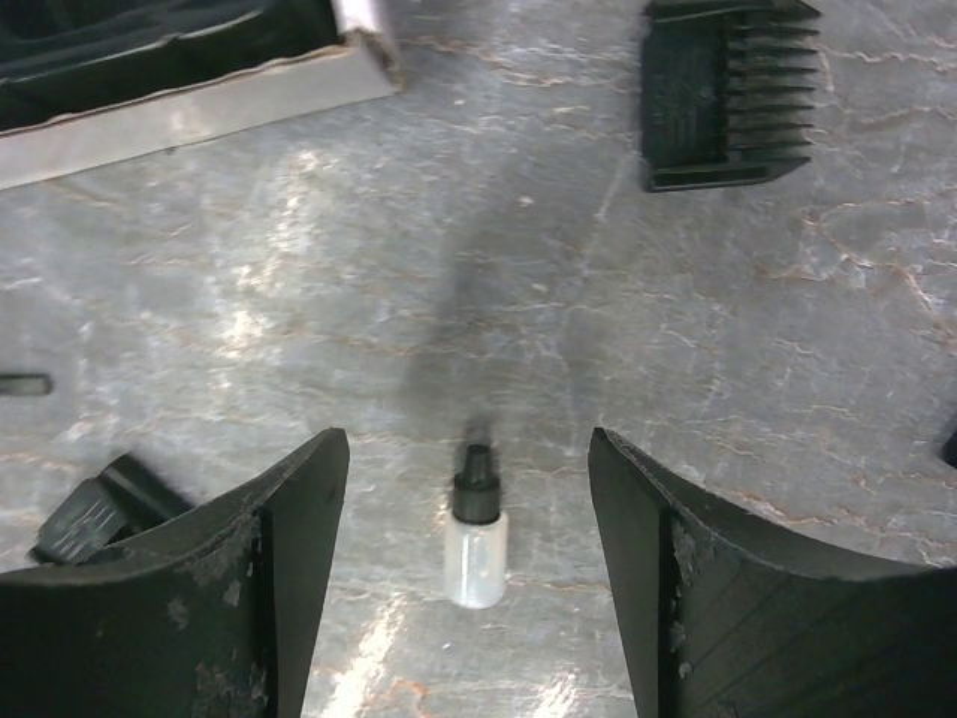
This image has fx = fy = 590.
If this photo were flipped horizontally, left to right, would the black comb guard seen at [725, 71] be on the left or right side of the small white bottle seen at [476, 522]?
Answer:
left
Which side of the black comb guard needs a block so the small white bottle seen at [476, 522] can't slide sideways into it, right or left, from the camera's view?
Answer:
left
